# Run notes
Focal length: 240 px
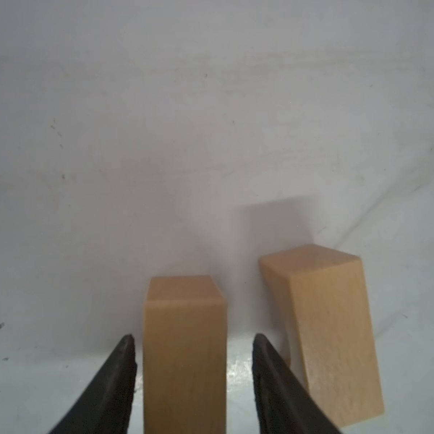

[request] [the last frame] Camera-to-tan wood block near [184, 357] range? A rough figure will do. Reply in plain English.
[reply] The depth at the tan wood block near [184, 357] is 83mm.
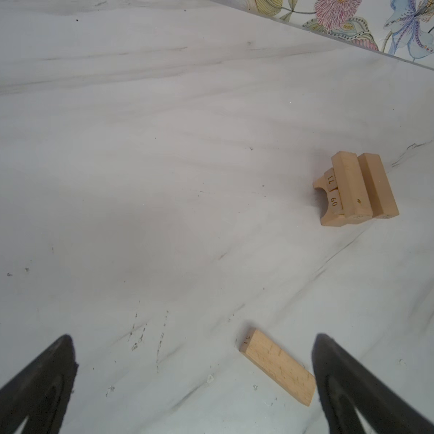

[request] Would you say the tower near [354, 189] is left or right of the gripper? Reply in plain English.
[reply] Horizontally, the tower near [354, 189] is offset from the gripper to the right.
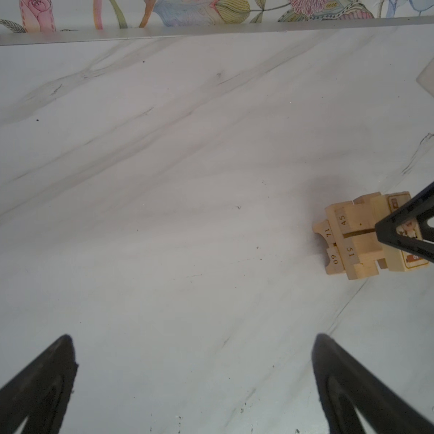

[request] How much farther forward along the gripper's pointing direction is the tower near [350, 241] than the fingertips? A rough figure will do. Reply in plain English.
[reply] Along the tool axis, the tower near [350, 241] sits beyond the tool tip by 138mm.
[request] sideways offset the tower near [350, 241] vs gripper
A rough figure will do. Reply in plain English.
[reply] The horizontal offset in the image from the tool tip to the tower near [350, 241] is 156mm to the right.
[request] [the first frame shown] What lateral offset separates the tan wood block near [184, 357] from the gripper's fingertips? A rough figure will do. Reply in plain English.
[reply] The sideways correction needed to align the end effector with the tan wood block near [184, 357] is 3mm to the left.
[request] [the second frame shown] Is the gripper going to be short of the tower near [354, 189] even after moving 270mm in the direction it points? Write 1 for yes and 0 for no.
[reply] 0
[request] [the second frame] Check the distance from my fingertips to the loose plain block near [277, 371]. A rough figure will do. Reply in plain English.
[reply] Distance from the fingertips to the loose plain block near [277, 371]: 181mm.
